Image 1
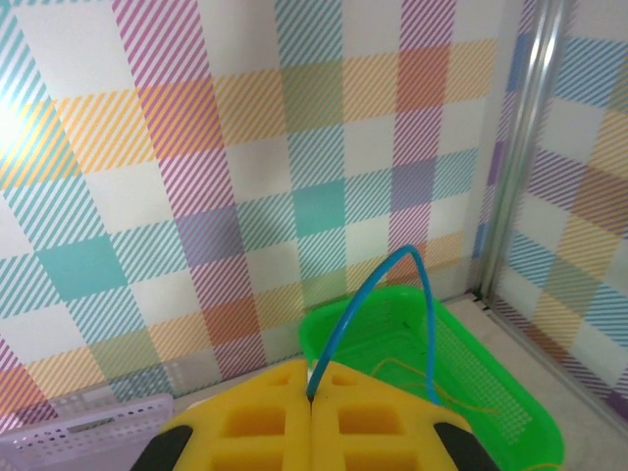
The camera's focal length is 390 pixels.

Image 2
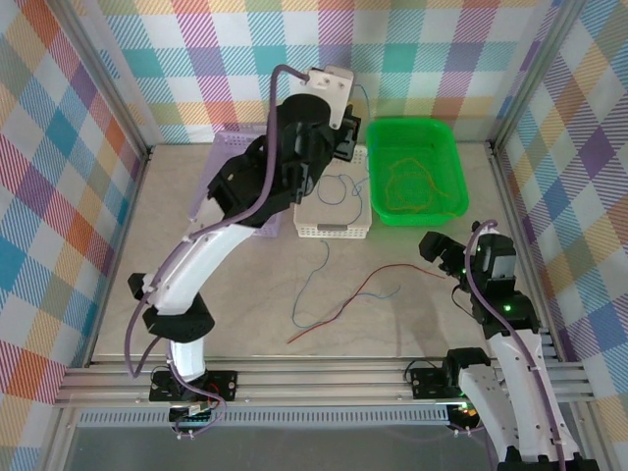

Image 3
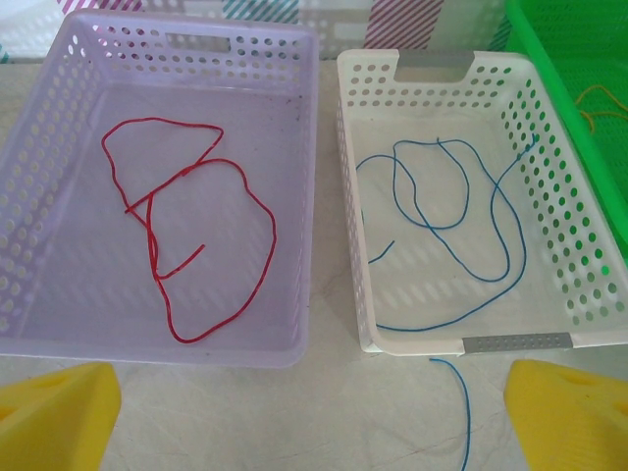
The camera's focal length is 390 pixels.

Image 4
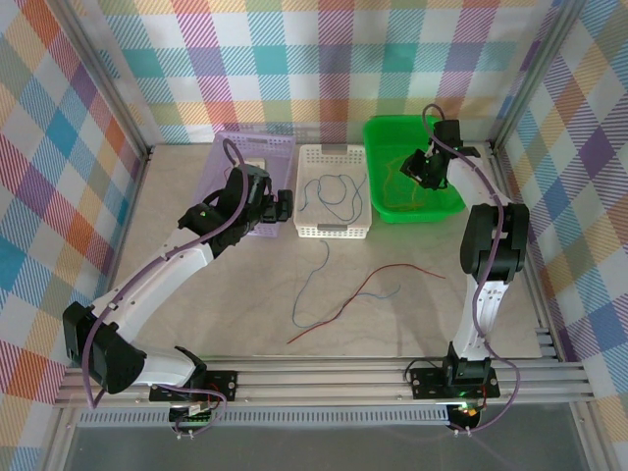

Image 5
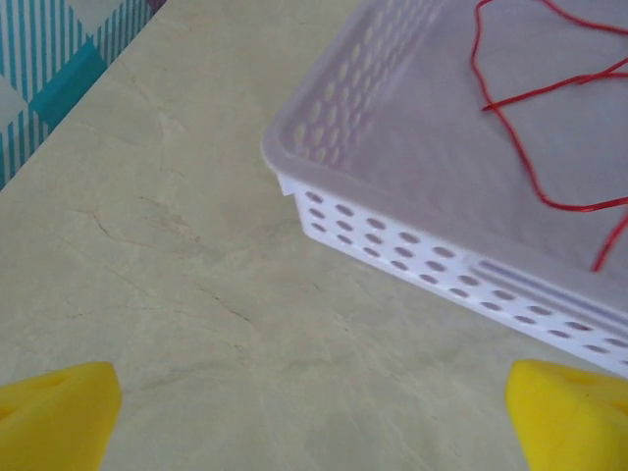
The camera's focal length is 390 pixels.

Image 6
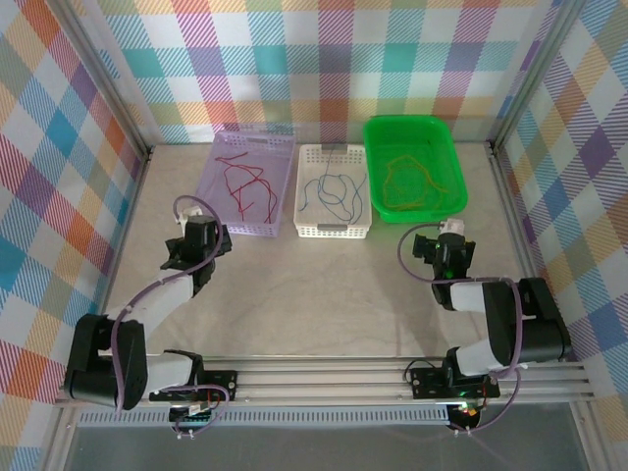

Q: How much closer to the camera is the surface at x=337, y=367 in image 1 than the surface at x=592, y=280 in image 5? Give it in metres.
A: 0.032 m
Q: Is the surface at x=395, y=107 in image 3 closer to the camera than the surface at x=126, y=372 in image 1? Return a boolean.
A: true
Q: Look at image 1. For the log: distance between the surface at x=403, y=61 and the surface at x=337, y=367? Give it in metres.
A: 0.554 m
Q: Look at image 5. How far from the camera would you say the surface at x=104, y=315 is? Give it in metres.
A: 0.209 m
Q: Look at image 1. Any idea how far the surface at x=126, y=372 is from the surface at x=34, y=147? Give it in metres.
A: 0.387 m
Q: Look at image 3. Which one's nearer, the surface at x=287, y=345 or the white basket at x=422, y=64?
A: the surface at x=287, y=345
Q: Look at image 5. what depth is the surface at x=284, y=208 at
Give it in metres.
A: 0.232 m
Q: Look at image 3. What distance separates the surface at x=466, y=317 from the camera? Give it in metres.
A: 0.356 m
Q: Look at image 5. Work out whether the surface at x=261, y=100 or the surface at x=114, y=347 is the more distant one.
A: the surface at x=261, y=100
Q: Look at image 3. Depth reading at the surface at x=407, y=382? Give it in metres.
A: 0.330 m
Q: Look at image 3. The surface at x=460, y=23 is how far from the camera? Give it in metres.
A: 0.486 m
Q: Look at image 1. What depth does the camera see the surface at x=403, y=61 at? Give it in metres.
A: 0.545 m
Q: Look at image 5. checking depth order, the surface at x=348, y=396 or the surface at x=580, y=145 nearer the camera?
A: the surface at x=348, y=396
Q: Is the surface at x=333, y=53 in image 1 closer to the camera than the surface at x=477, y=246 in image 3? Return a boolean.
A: false
